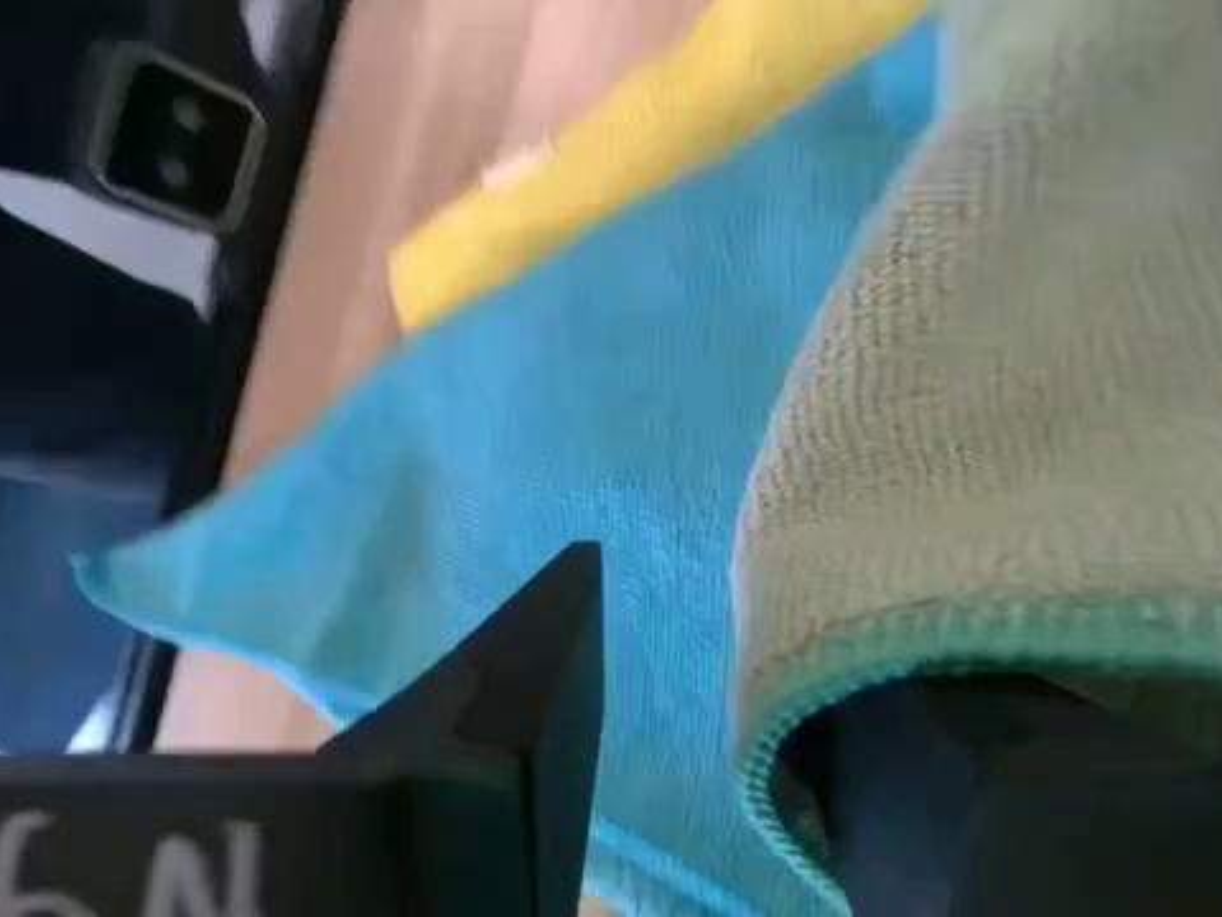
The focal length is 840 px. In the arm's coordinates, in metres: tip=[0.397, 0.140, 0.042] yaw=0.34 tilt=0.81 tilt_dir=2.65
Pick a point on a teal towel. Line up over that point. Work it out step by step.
Teal towel: at (551, 434)
Spot straight below the gripper: (803, 601)
Offset right in the picture ≈ -0.053 m
Offset up in the picture ≈ 0.036 m
Picture right, in the arm's axes = (cos(yaw), sin(yaw)) = (cos(0.34), sin(0.34)) = (0.943, 0.333)
Picture up, in the arm's axes = (-sin(yaw), cos(yaw)) = (-0.333, 0.943)
Move = offset right × picture right + offset up × picture up = -0.053 × (0.943, 0.333) + 0.036 × (-0.333, 0.943) = (-0.062, 0.016) m
Goal = tip + move = (0.397, 0.140) + (-0.062, 0.016) = (0.335, 0.156) m
Distance to move = √((-0.062)² + 0.016²) = 0.064 m
Lined up to begin with (within 0.02 m)? 0.064 ≥ 0.02, so no
